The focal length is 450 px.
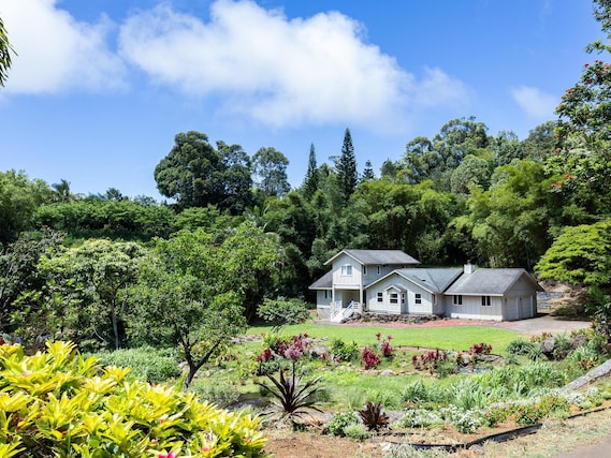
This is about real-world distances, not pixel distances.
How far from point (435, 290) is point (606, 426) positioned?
25010 millimetres

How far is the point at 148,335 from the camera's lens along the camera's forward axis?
1280 cm

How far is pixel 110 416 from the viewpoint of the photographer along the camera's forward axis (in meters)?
2.70

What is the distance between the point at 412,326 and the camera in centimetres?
3039

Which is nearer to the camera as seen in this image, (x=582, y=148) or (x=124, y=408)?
(x=124, y=408)

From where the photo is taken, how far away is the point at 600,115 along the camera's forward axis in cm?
1492

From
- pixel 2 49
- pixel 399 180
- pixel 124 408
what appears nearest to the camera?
pixel 124 408

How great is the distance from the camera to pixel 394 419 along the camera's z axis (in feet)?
28.3

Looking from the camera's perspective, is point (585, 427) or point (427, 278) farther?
point (427, 278)

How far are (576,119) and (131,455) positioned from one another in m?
17.6

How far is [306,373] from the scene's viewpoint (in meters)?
16.2

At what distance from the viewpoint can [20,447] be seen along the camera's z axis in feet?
8.47

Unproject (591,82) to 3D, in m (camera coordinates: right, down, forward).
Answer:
(9.78, -5.04, 15.10)

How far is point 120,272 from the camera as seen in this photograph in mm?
19945

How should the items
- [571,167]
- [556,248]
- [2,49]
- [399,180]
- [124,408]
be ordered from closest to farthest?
1. [124,408]
2. [2,49]
3. [571,167]
4. [556,248]
5. [399,180]

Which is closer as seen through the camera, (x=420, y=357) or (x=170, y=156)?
(x=420, y=357)

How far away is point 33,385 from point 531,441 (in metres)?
6.80

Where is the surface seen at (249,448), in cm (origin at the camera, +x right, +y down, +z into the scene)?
(-36, 143, 294)

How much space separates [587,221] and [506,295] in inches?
320

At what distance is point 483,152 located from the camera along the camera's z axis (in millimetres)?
67345

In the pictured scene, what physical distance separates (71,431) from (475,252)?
163 feet

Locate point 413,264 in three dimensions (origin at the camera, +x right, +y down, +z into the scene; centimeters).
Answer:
(980, 320, 4036)

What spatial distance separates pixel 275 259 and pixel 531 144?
5522 cm
